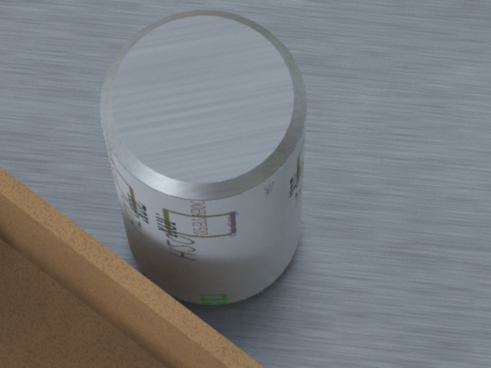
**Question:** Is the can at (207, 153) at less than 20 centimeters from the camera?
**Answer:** nope

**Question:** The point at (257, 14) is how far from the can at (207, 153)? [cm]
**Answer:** 16.3 centimeters

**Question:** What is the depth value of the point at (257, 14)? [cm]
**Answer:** 71.9 centimeters

